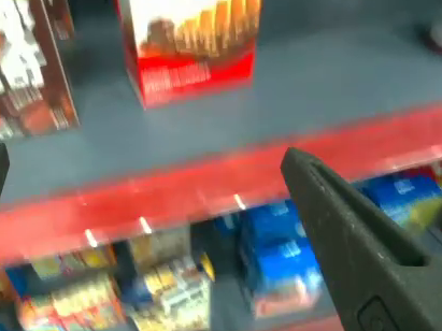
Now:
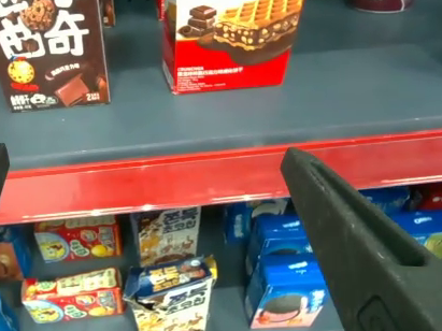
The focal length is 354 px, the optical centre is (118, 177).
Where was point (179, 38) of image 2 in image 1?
[140, 54]
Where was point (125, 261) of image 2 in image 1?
[121, 269]
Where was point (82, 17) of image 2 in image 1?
[37, 48]
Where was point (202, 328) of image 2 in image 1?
[207, 328]
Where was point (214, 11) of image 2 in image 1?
[172, 24]
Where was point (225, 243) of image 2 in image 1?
[217, 236]
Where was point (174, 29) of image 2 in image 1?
[135, 45]
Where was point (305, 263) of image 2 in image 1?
[299, 251]
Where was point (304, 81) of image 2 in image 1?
[274, 77]
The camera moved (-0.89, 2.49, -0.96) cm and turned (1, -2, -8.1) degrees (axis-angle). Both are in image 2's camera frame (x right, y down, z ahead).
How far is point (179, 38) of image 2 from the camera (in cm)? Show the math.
Match in image 1: (140, 54)
Lens distortion: small
With the camera's turn undone = (140, 54) rotated by (-1, 2, 8.1) degrees = (169, 66)
Parallax in y = 66 - 38 = 28 px
Pixels from centre = 66 - 177 = -111 px
Depth = (focal length × move down - pixels from centre × move ahead) / parallax = (354 × 2.49 - (-111) × (-0.96)) / 28 = (881.46 - 106.56) / 28 = 774.9 / 28 = 27.7 cm
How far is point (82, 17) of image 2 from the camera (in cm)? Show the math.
Match in image 1: (37, 48)
Lens distortion: small
With the camera's turn undone = (37, 48) rotated by (-1, 2, 8.1) degrees = (69, 47)
Parallax in y = 47 - 17 = 30 px
Pixels from centre = 47 - 177 = -130 px
Depth = (focal length × move down - pixels from centre × move ahead) / parallax = (354 × 2.49 - (-130) × (-0.96)) / 30 = (881.46 - 124.8) / 30 = 756.66 / 30 = 25.2 cm
